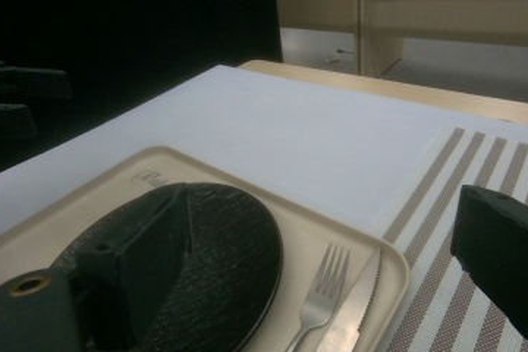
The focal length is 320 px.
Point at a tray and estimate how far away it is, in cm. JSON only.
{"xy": [25, 250], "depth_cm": 32.6}
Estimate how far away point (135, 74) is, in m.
1.067
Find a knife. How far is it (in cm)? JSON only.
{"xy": [345, 333], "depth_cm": 21.9}
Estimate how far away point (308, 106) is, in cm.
48.8
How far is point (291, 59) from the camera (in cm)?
242.3
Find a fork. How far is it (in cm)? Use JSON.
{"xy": [327, 285], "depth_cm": 25.1}
